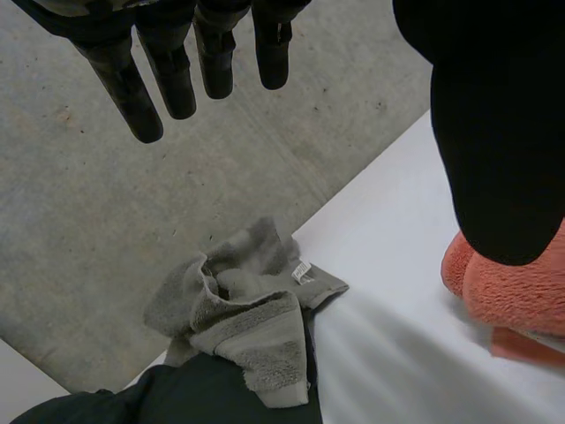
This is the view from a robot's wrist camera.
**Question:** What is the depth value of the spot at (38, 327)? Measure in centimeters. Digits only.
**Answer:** 58.4

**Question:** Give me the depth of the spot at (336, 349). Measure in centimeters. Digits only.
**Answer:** 30.6

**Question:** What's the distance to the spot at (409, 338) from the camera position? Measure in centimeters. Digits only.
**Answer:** 26.1

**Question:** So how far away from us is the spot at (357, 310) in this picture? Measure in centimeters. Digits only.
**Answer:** 33.2

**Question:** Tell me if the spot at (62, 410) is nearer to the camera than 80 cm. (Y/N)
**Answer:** Y.

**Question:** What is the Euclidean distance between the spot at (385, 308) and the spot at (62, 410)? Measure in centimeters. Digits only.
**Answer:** 34.9

